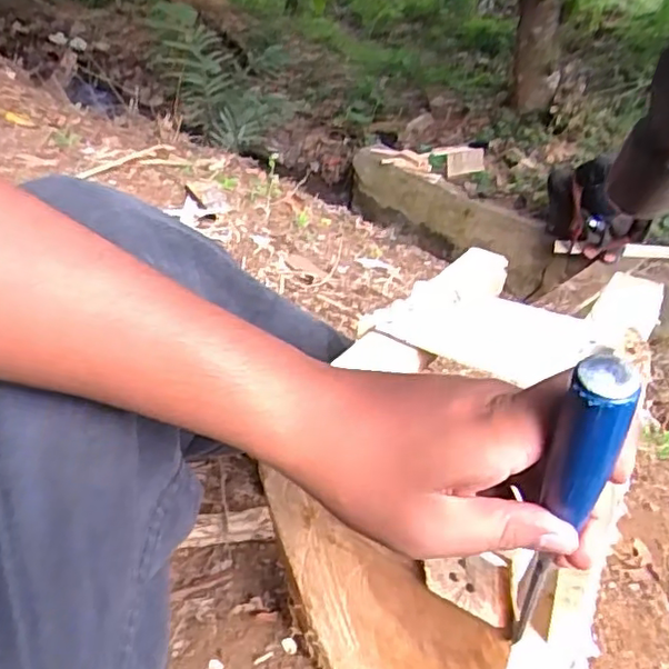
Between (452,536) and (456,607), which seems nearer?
(452,536)

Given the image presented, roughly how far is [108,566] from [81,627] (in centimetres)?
2.5

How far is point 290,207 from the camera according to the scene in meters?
2.37

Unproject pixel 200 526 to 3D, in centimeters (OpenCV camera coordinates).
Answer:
(-12.7, 18.1, 65.7)

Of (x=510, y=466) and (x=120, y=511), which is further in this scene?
(x=120, y=511)

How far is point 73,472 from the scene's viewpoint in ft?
1.00

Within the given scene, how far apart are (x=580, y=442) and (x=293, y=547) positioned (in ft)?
0.92

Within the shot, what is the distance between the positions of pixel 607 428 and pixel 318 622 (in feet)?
1.15

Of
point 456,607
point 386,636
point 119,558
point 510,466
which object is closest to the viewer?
point 510,466

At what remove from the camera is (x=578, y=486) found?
269 mm

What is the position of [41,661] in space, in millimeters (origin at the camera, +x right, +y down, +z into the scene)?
(-115, 129, 273)

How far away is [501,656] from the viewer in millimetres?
419

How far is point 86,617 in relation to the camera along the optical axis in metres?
0.29

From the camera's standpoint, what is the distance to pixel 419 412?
27.7cm

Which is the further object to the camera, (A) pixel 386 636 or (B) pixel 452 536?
(A) pixel 386 636

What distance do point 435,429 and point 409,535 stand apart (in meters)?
0.04

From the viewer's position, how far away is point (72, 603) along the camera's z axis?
28.6 cm

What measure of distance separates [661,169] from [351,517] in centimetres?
17.3

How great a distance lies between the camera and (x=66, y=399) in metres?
0.32

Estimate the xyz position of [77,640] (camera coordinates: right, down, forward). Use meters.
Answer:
(-0.105, 0.125, 0.283)

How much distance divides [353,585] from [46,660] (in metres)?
0.23

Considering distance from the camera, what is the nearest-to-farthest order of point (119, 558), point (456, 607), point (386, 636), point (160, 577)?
point (119, 558)
point (160, 577)
point (456, 607)
point (386, 636)

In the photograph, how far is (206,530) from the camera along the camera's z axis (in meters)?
0.66
